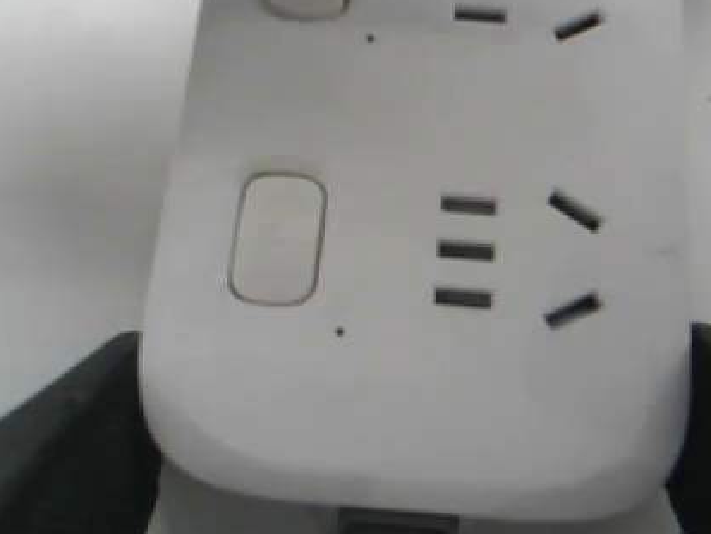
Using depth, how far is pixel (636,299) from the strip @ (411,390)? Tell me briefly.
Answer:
I'd say 29 mm.
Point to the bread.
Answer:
No bread in view, so I can't say.
